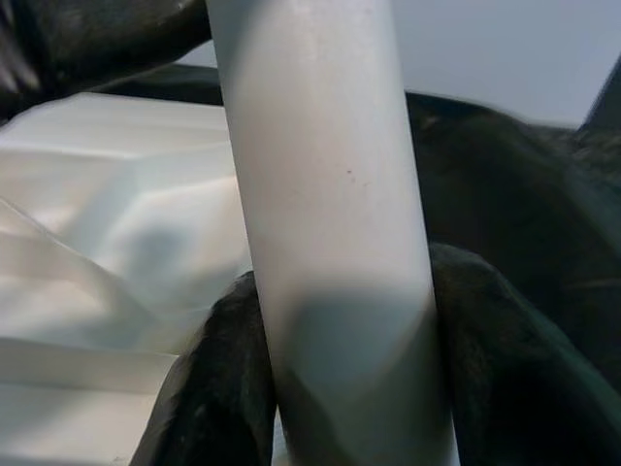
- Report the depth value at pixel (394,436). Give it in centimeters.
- ~6.7 cm.
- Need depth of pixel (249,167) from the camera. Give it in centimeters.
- ~6.9 cm.
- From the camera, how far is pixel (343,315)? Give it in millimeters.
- ~65 mm.
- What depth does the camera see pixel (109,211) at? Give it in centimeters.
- ~28.5 cm.
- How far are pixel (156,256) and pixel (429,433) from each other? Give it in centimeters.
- ~22.4 cm.
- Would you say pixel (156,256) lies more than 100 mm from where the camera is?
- Yes.
